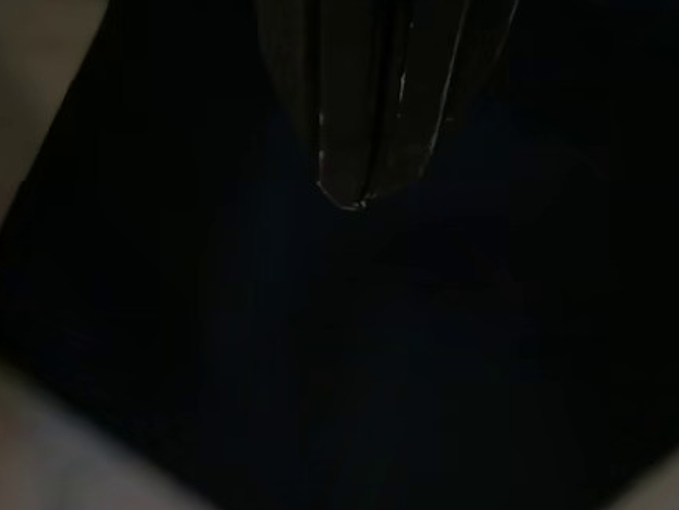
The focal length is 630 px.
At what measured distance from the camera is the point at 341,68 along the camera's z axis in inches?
3.08

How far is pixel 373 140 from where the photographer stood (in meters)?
0.088

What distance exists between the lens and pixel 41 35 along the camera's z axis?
0.863m

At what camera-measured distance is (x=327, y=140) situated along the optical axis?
0.291 ft

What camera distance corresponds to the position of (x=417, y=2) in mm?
71

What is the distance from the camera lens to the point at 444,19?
7.3cm

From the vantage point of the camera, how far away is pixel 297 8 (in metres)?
0.075

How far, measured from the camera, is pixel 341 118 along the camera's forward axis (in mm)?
85
